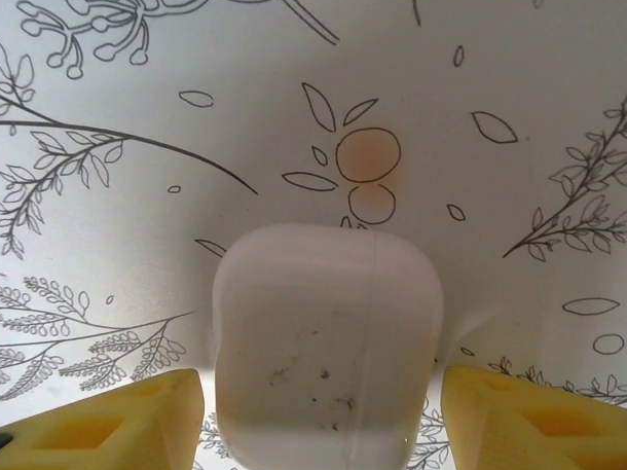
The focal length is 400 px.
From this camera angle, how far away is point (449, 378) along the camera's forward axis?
8.9 centimetres

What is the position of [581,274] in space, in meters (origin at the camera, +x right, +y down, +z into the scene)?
(0.056, 0.008, 0.083)

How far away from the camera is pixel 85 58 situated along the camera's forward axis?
0.256 feet

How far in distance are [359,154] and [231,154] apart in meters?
0.026

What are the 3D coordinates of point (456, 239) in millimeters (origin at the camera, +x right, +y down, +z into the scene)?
(30, 1, 83)

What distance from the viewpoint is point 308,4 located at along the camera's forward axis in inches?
2.80

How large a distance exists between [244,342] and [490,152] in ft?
0.201

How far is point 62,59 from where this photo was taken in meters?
0.079

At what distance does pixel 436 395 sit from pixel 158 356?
0.070m

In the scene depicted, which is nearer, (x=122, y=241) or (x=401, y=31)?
(x=401, y=31)

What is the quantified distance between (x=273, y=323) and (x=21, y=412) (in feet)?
0.292

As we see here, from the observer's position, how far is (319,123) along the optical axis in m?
0.078

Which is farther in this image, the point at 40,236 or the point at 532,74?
the point at 40,236

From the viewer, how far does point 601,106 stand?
0.236 feet

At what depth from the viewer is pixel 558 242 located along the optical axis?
0.267 feet

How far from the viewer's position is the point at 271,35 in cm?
7.3

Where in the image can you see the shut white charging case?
(325, 336)
